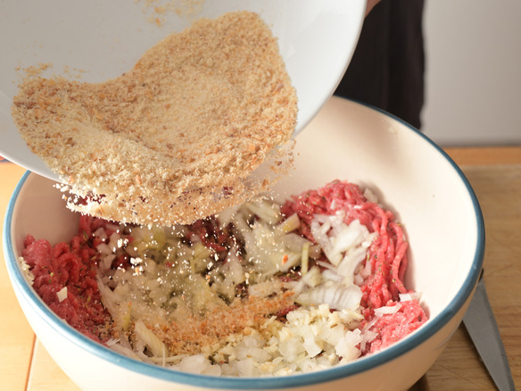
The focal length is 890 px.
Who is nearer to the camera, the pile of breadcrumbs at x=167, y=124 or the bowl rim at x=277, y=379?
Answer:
It looks like the bowl rim is nearer.
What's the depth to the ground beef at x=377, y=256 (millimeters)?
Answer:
513 mm from the camera.
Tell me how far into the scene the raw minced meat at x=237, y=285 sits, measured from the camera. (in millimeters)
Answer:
534 mm or so.
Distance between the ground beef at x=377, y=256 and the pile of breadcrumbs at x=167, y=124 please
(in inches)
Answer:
I'd say 5.7 in.
